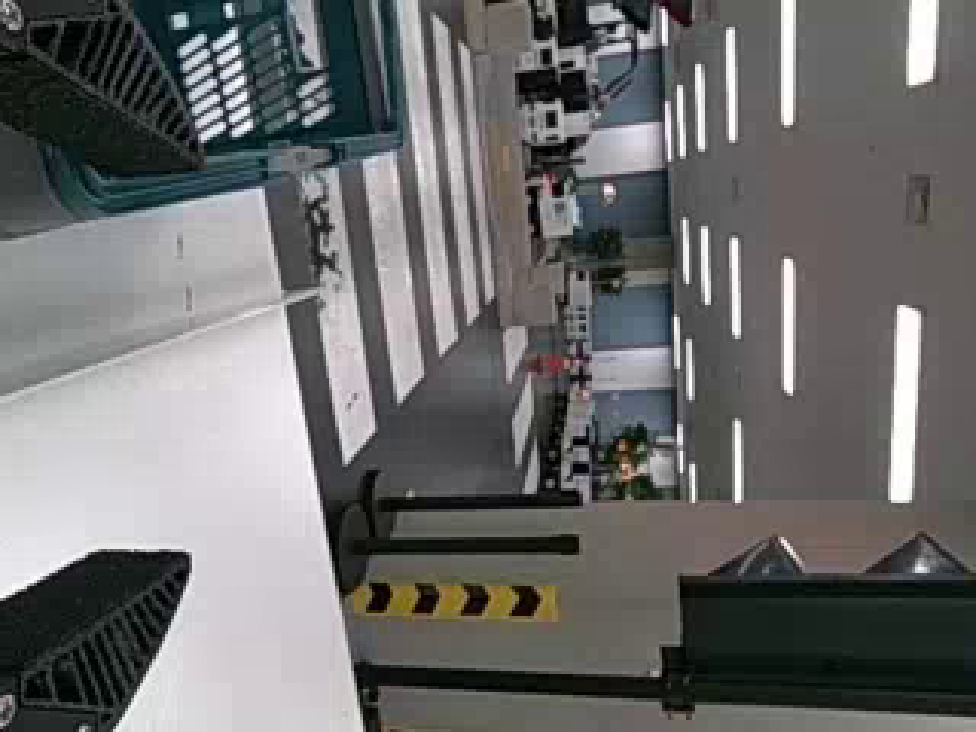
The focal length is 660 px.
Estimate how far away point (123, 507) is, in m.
0.388
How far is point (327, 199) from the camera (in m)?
2.584
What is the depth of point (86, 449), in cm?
36.3
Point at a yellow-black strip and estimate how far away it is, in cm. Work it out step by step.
Location: (480, 602)
Opposite edges: (352, 602), (556, 602)
Apparent size = 556 - 352 = 204 px
Real size: about 78.1 cm
Depth = focal length * real size / apparent size = 660 * 78.1 / 204 = 252.7 cm
